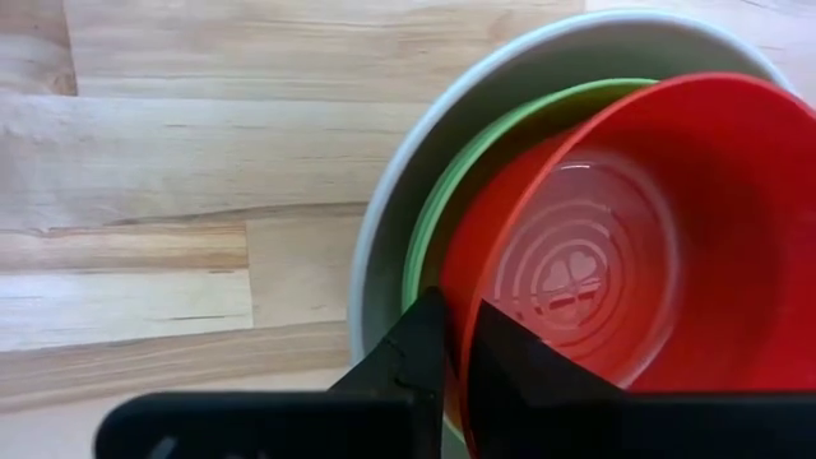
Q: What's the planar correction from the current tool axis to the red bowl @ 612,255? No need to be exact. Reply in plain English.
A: Aiming the tool tip at the red bowl @ 612,255 without moving forward requires 6 centimetres to the right and 0 centimetres up.
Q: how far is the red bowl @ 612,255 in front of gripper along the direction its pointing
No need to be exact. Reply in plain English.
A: In the pointing direction, the distance still to close between the jaws and the red bowl @ 612,255 is 3 centimetres.
